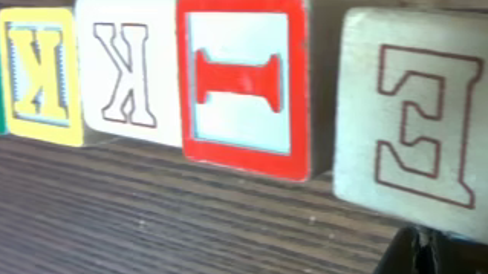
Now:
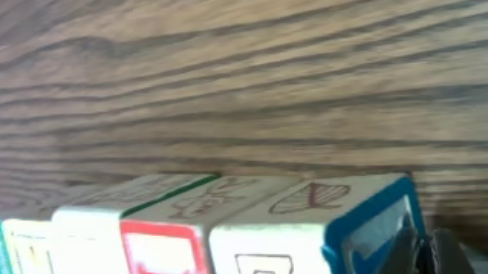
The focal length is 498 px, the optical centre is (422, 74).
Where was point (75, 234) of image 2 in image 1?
[107, 21]
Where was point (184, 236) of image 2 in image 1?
[282, 9]
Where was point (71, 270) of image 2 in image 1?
[88, 66]
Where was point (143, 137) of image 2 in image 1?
out of view
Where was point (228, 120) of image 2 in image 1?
out of view
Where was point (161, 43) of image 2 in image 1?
out of view
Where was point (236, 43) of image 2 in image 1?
out of view
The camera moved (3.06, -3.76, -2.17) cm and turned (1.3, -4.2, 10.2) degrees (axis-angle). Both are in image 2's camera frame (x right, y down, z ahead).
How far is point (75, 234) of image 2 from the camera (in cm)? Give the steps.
Match in image 1: (107, 21)
Lens distortion: small
With the camera's turn undone = (107, 21) rotated by (-1.3, 4.2, -10.2) degrees = (153, 85)
Disparity in y = 85 - 234 = -149 px
Pixels from centre = 85 - 74 = 11 px
Depth = (focal length * move down - pixels from centre * move ahead) / disparity = (498 * (-3.76) - 11 * (-2.17)) / (-149) = (-1872.48 - (-23.87)) / (-149) = -1848.61 / (-149) = 12.4 cm
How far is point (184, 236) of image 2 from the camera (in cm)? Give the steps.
Match in image 1: (282, 9)
Lens distortion: small
With the camera's turn undone = (282, 9) rotated by (-1.3, 4.2, -10.2) degrees = (313, 44)
Disparity in y = 44 - 236 = -192 px
Pixels from centre = 44 - 74 = -30 px
Depth = (focal length * move down - pixels from centre * move ahead) / disparity = (498 * (-3.76) - (-30) * (-2.17)) / (-192) = (-1872.48 - 65.1) / (-192) = -1937.58 / (-192) = 10.1 cm
